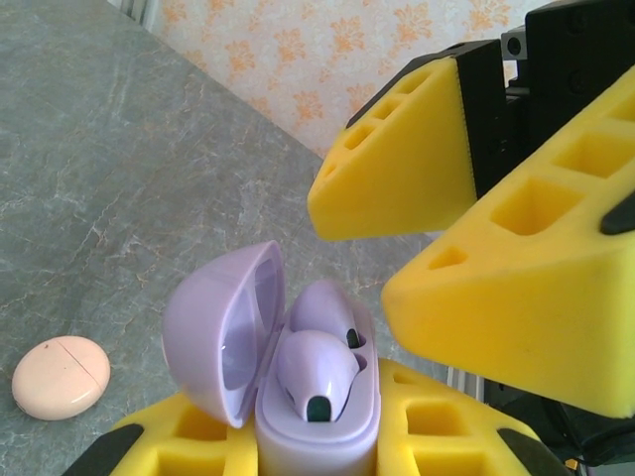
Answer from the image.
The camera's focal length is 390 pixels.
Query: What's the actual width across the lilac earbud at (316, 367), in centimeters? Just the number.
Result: 1.3
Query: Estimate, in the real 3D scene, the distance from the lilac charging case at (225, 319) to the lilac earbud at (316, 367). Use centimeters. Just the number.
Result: 1.6
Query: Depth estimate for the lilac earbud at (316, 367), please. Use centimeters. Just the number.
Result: 6.0
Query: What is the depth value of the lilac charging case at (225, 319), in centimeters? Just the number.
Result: 5.9
